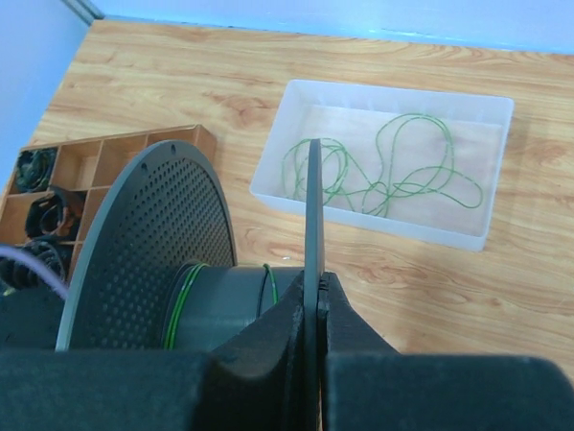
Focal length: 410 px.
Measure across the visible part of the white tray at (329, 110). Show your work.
Actual size ~ 29.6 cm
Opposite edges: (271, 130), (497, 176)
Size in the image = sqrt((497 - 271)**2 + (176 - 130)**2) = 231 px
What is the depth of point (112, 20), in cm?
80.3
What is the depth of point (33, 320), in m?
0.33
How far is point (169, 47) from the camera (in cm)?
73.4
